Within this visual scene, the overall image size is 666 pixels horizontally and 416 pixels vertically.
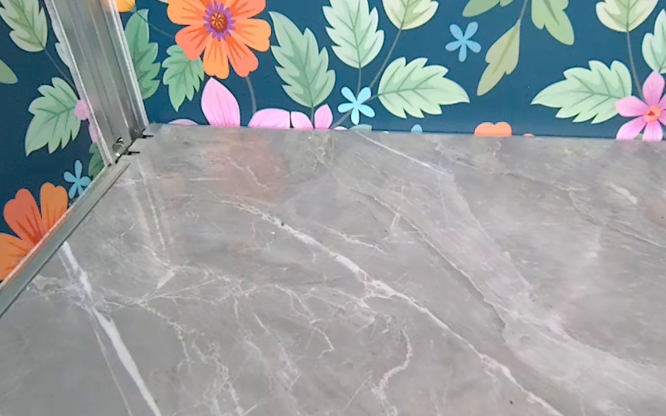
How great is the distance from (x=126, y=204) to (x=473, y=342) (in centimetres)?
25.8

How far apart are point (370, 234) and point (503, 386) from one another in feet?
0.427

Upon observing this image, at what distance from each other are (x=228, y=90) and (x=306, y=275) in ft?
0.813

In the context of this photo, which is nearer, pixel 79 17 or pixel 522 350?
pixel 522 350

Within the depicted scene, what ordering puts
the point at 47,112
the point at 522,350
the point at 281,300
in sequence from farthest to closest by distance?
the point at 47,112 > the point at 281,300 > the point at 522,350

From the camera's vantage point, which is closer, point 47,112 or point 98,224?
point 98,224

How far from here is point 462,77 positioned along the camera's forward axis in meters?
0.439

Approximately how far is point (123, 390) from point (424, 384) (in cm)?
14.3

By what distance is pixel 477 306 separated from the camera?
26.2cm

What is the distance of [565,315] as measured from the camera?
253 millimetres

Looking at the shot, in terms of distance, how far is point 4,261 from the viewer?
1.252 feet

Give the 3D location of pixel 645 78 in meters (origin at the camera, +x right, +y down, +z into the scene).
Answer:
(0.261, -0.099, 0.415)

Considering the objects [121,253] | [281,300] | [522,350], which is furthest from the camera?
[121,253]

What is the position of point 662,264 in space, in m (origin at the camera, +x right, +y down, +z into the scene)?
(0.197, 0.033, 0.282)

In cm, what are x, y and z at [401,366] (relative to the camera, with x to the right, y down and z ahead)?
(3.3, 7.3, 23.2)

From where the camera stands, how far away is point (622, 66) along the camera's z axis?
0.413 metres

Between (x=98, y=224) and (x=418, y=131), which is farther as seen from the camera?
(x=418, y=131)

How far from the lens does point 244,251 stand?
312 mm

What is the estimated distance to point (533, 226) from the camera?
1.046ft

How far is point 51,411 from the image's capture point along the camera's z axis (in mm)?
223

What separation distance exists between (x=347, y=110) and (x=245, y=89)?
0.096 m

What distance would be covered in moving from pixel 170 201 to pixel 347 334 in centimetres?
17.9

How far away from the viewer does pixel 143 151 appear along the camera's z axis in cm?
42.6
